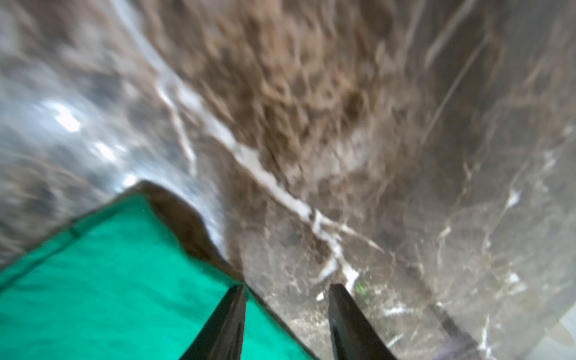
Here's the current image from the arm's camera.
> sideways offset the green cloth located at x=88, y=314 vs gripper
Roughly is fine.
86 mm to the left.
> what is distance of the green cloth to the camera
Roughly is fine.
88 mm.
